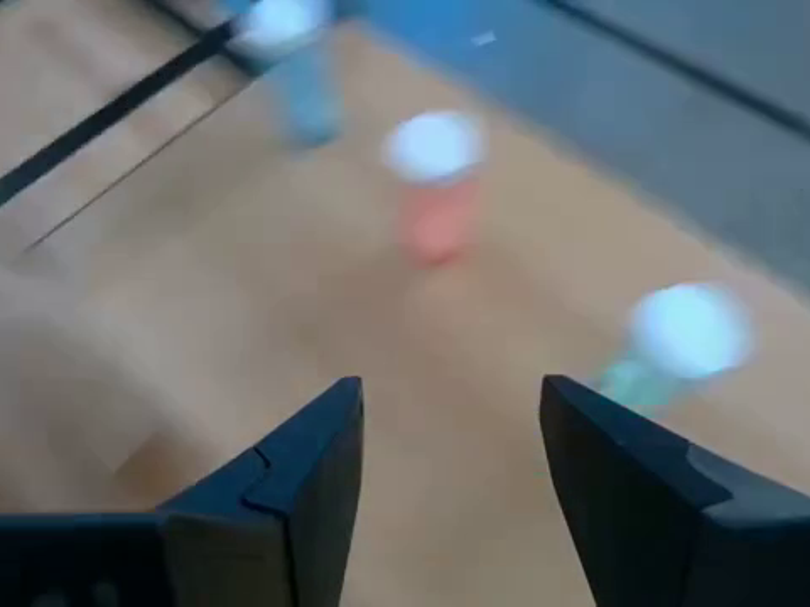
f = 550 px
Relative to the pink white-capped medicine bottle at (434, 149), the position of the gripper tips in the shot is lower.
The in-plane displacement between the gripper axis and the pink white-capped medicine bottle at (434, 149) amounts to 0.3 cm to the left and 4.1 cm up.
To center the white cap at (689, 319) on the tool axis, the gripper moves 6.4 cm to the right and 0.1 cm up.
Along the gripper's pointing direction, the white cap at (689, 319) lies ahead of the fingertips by 3.8 cm.
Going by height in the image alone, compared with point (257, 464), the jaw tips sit higher.
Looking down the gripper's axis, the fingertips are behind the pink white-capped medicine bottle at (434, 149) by 8.5 cm.
